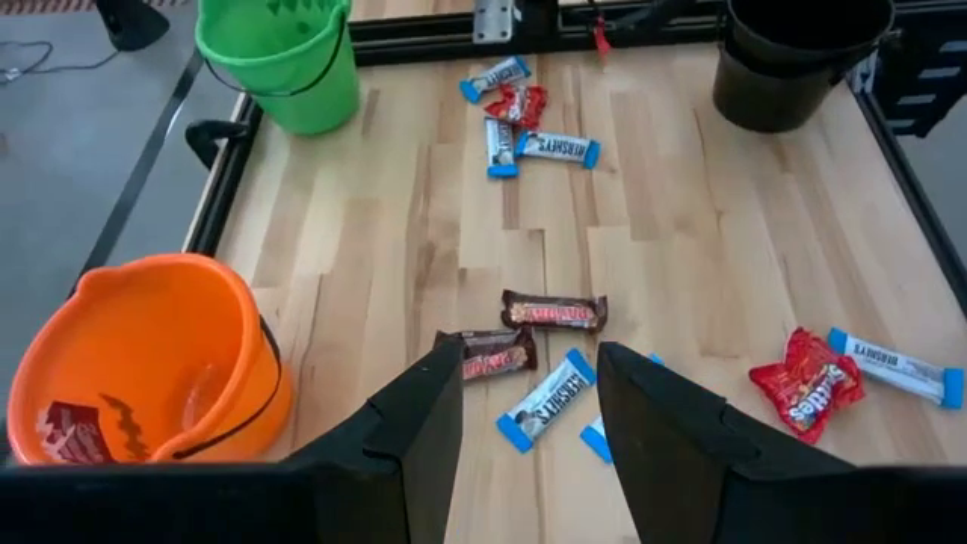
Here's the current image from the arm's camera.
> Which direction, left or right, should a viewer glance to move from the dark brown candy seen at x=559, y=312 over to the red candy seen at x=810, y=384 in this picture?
right
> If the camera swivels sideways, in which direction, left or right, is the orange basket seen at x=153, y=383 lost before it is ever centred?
right
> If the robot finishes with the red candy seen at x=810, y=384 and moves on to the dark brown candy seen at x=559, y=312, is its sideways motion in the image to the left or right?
left
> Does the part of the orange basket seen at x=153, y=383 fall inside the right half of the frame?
no
